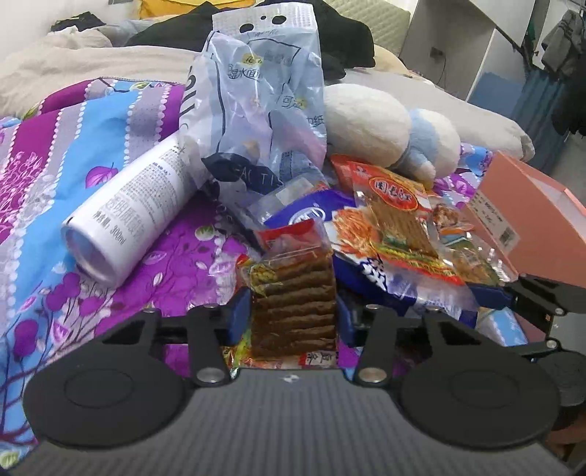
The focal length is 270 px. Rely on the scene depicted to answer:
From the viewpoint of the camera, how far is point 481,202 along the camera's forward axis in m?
0.281

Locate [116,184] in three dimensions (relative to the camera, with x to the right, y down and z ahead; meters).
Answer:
(-0.117, -0.030, 0.153)

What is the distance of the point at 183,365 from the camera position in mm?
126

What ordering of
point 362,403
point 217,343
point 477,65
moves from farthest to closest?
point 477,65, point 217,343, point 362,403

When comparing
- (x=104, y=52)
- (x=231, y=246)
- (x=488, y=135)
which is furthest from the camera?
(x=488, y=135)

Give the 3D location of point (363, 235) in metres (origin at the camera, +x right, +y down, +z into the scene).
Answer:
(0.047, 0.004, 0.177)

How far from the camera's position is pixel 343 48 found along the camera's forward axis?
635 mm

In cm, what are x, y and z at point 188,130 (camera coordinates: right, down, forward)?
(-7.7, -7.4, 18.4)

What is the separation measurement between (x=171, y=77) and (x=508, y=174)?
1.518 ft

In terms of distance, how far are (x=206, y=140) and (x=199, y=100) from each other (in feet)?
0.163

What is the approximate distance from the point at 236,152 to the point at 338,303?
4.65 inches

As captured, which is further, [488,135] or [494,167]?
[488,135]

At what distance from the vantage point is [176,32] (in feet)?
1.373

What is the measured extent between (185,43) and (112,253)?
48.9 cm

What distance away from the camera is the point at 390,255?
0.170 meters

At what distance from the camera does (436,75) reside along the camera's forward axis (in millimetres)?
1679

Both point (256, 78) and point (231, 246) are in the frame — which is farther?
point (256, 78)

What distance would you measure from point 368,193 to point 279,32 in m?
0.218

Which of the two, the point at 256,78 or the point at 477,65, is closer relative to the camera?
the point at 256,78

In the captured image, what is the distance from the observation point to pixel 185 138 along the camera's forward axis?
0.183 metres

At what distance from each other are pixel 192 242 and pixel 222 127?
87mm

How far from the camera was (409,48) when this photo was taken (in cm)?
156.4

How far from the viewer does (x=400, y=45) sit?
1536mm
